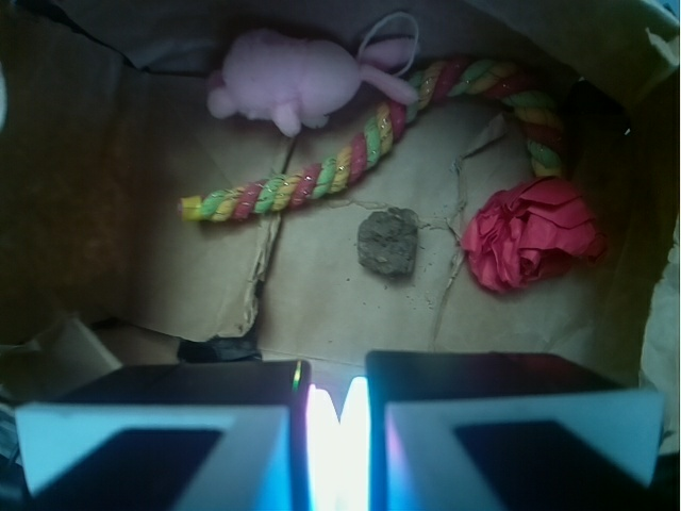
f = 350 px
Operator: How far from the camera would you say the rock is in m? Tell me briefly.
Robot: From the viewpoint of this photo, the rock is 0.191 meters away.
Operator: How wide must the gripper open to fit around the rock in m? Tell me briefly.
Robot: The rock measures 0.033 meters across.
